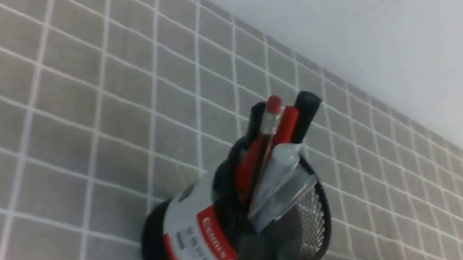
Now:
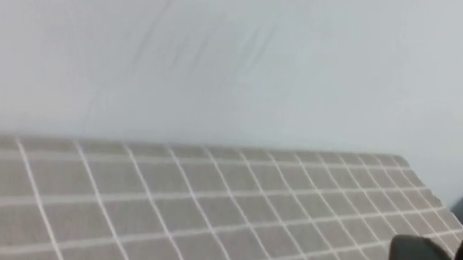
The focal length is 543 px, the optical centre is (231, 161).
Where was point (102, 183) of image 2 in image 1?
[237, 47]
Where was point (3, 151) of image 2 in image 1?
out of view
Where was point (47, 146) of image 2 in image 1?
[212, 5]
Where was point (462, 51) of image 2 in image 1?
out of view
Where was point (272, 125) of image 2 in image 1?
[381, 73]
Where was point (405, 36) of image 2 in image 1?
out of view
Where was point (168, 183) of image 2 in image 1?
[282, 72]
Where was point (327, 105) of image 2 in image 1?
[434, 77]
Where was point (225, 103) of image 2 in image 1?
[350, 33]
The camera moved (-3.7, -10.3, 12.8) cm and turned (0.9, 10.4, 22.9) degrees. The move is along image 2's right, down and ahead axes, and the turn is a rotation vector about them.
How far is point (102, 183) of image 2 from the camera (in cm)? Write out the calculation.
In image 1: (237, 47)
Lens distortion: small
With the camera's turn undone = (237, 47) rotated by (-0.9, -10.4, -22.9) degrees = (96, 80)
Shift in y = 80 - 183 = -103 px
Pixels from centre = 80 - 161 = -81 px
Depth = (focal length · move down - pixels from centre · move ahead) / shift = (543 · (-10.3) - (-81) · 12.8) / (-103) = (-5592.9 - (-1036.8)) / (-103) = -4556.1 / (-103) = 44.2 cm
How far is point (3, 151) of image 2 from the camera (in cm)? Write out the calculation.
In image 1: out of view, so can't triangulate
Depth ≈ 40.6 cm
